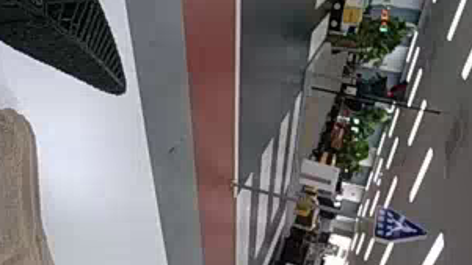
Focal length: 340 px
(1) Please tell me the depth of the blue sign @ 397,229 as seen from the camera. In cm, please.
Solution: 321.5 cm
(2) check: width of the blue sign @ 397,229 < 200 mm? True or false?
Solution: false
